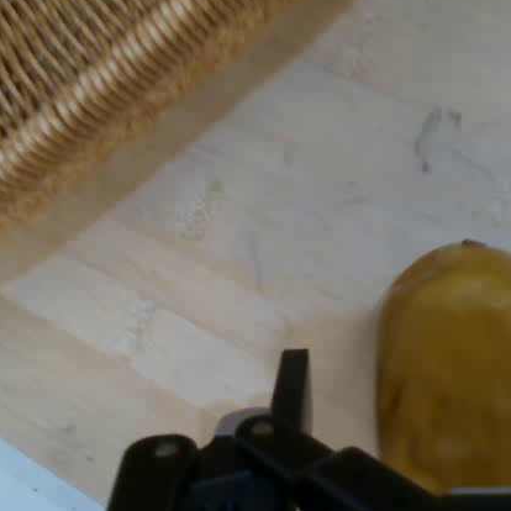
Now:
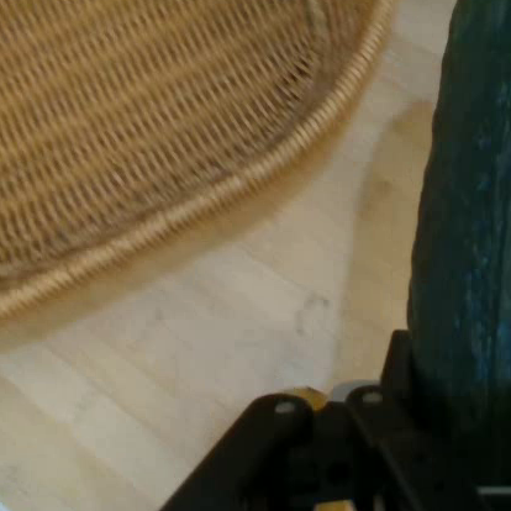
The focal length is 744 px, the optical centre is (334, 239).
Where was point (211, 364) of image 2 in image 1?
[305, 240]
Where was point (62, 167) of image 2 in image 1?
[32, 0]
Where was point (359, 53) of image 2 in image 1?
out of view
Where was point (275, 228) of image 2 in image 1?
[357, 25]
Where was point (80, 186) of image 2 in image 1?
[64, 22]
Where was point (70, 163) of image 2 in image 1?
out of view
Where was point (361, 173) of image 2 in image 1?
out of view
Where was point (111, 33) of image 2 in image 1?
out of view
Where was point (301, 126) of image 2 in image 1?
out of view
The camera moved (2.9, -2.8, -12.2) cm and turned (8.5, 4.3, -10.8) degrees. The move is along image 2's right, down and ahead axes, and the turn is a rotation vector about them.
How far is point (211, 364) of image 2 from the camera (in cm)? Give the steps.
Match in image 1: (305, 240)
Lens distortion: small
Without the rotation = (305, 240) rotated by (-8.5, -4.3, 10.8) degrees = (238, 340)
Disparity in x = 238 - 211 = 27 px
Pixels from centre = 238 - 334 = -96 px
Depth = (focal length * move right - pixels from centre * move ahead) / disparity = (744 * 2.9 - (-96) * (-12.2)) / 27 = (2157.6 - 1171.2) / 27 = 986.4 / 27 = 36.5 cm
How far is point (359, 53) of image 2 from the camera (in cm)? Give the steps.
Match in image 1: out of view, so can't triangulate
Depth: about 32.0 cm
